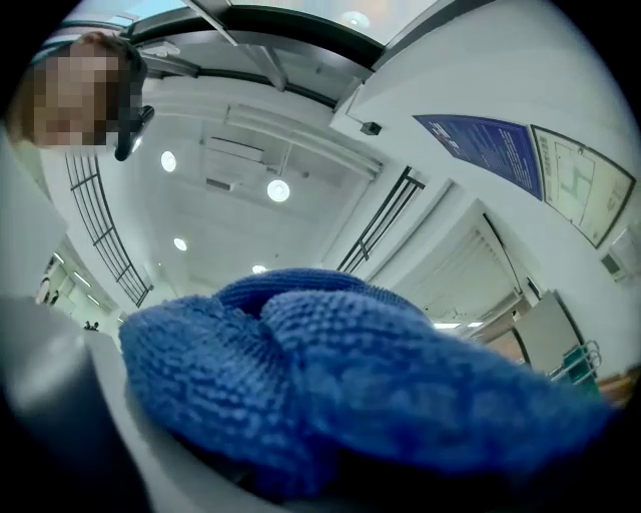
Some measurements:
**How far does the surface at <246, 206> lie from the point of view of this shot? No need to be exact. Answer in a sentence.**
The surface at <246, 206> sits 11 feet from the camera.

**How far is the surface at <294, 255> from me, looking through this camera? No need to be exact. Answer in a sentence.**
The camera is separated from the surface at <294, 255> by 15 feet.

**In this picture, how far from the camera is the surface at <253, 246>? No need to be exact. Answer in a sentence.**
The camera sees the surface at <253, 246> at a depth of 14 feet.

**Determine whether the surface at <338, 244> is located at a distance greater than 24 feet from the camera. Yes or no?**
no

**What's the camera's distance to the surface at <181, 209>? No need to be exact. Answer in a sentence.**
By my estimate, the surface at <181, 209> is 10 feet from the camera.

**From the camera, how far is the surface at <307, 201>? No need to be exact. Answer in a sentence.**
The distance from the camera to the surface at <307, 201> is 12 feet.

